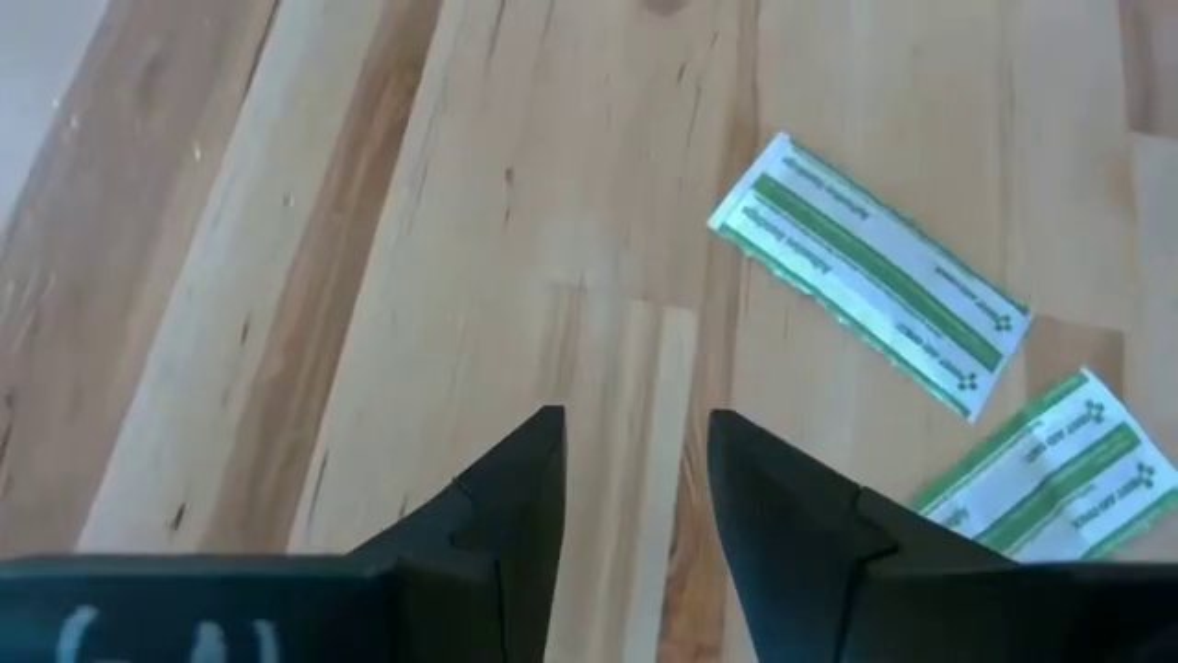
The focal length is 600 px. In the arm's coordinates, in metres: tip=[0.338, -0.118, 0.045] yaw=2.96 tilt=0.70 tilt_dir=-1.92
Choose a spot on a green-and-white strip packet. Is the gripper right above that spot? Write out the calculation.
Green-and-white strip packet: pixel (829, 238)
Going straight down, the gripper lands at: (612, 468)
Gap right in the image ≈ 0.061 m
Gap up in the image ≈ 0.064 m
Image right, in the arm's axes = (cos(yaw), sin(yaw)) = (cos(2.96), sin(2.96)) = (-0.984, 0.181)
Image up, in the arm's axes = (-sin(yaw), cos(yaw)) = (-0.181, -0.984)
Move = gap right × image right + gap up × image up = 0.061 × (-0.984, 0.181) + 0.064 × (-0.181, -0.984) = (-0.072, -0.052) m
New position = tip + move = (0.338, -0.118) + (-0.072, -0.052) = (0.266, -0.170) m
Length of the move = √((-0.072)² + (-0.052)²) = 0.089 m
Lined up (within 0.02 m)? 0.089 ≥ 0.02, so no
